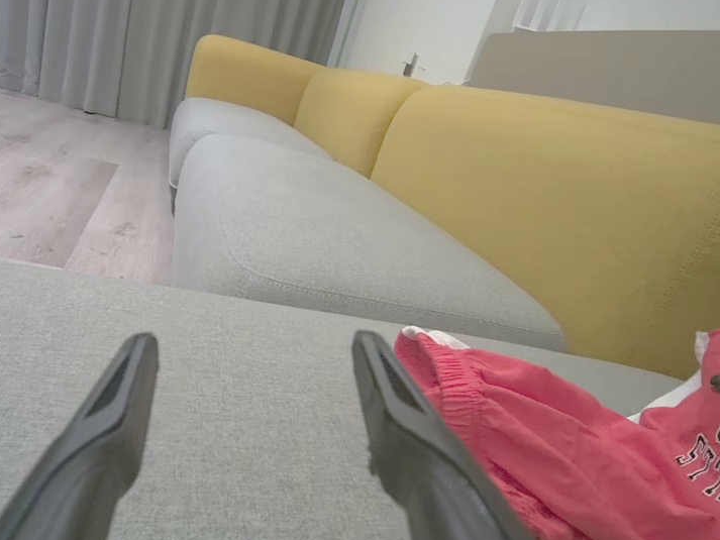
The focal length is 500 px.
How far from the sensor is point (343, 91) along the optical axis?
2119mm

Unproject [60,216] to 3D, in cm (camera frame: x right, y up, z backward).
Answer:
(-89.3, 16.9, -135.2)

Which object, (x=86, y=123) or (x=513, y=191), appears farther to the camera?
(x=86, y=123)

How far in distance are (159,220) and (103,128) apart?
1.505m

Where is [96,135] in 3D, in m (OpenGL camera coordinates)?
(-1.409, 0.740, -2.494)

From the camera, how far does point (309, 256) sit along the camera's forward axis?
0.666 metres

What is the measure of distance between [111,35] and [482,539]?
3684mm

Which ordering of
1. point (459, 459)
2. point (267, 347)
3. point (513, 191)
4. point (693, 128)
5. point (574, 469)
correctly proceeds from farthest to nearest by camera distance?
point (513, 191)
point (693, 128)
point (267, 347)
point (574, 469)
point (459, 459)

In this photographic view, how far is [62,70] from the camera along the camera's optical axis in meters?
2.984

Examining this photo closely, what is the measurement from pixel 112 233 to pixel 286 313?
1162 mm

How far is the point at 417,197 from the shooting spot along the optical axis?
142.5cm

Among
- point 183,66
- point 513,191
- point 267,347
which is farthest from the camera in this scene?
point 183,66

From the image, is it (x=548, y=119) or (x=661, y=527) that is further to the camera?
(x=548, y=119)

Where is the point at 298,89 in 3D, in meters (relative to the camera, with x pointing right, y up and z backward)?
(-0.333, 0.960, -2.689)

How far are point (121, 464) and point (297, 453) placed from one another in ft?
0.620

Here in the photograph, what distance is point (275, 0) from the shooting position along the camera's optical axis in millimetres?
3306

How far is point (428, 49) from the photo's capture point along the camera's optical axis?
2244mm

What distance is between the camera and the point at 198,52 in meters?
2.588

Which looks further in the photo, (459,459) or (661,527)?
(661,527)

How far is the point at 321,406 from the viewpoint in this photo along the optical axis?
295 mm

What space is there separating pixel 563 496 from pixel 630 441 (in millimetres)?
73

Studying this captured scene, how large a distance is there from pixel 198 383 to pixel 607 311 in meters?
0.722

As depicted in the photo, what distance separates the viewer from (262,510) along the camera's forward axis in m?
0.208
